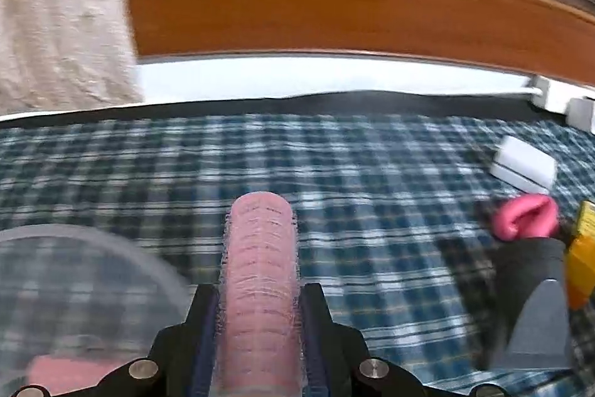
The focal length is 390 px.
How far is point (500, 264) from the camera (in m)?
0.199
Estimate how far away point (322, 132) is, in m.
0.370
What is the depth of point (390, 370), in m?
0.075
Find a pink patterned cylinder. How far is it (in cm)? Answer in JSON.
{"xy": [259, 338], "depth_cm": 9.9}
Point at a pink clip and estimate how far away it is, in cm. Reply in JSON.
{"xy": [528, 216], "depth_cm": 24.4}
